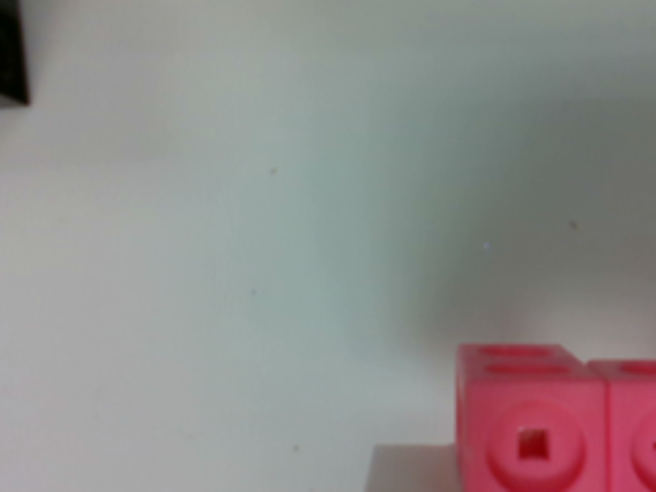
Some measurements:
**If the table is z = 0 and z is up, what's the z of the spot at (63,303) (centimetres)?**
0.0 cm

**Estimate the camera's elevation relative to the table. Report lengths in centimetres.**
18.0 cm

